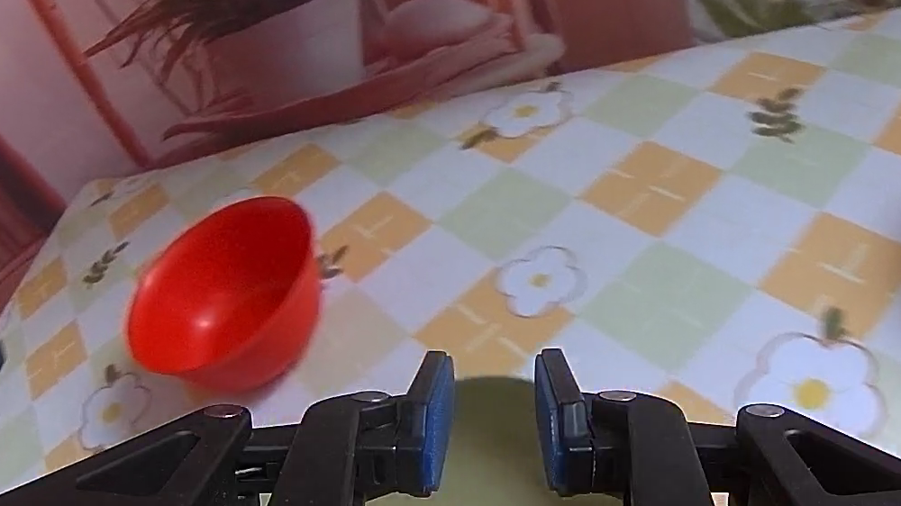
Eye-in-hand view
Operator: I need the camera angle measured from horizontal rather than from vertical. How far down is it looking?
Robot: 41 degrees
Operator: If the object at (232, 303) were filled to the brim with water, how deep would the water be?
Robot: 5 centimetres
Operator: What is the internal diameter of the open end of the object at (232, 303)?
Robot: 11 centimetres
